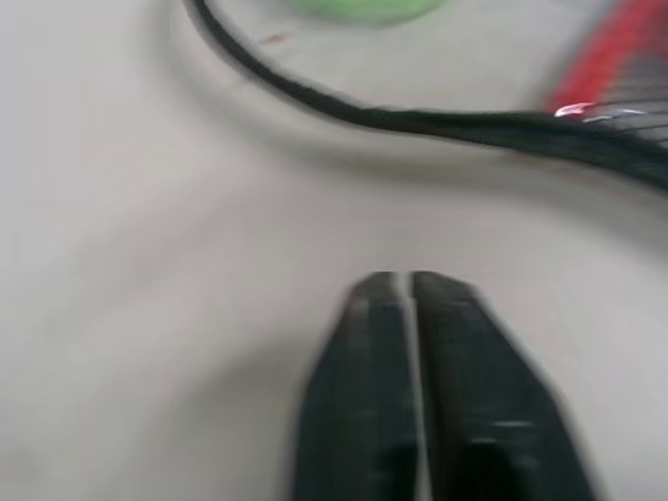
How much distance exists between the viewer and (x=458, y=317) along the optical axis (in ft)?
0.259

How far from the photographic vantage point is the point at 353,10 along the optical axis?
180 millimetres

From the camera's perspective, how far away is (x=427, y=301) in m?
0.083

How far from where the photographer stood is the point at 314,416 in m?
0.067

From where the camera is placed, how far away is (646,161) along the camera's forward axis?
128mm

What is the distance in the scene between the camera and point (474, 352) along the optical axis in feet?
0.238

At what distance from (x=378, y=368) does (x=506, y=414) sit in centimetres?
1.6

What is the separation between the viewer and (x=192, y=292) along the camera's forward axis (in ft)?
0.441

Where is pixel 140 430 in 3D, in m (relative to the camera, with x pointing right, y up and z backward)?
(-0.040, -0.037, -0.120)

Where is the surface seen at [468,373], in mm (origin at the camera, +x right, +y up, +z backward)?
(16, -15, -69)

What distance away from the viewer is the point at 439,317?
0.259 feet

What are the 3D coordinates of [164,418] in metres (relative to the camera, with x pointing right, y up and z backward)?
(-0.035, -0.035, -0.120)

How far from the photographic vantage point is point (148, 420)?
12.1 cm
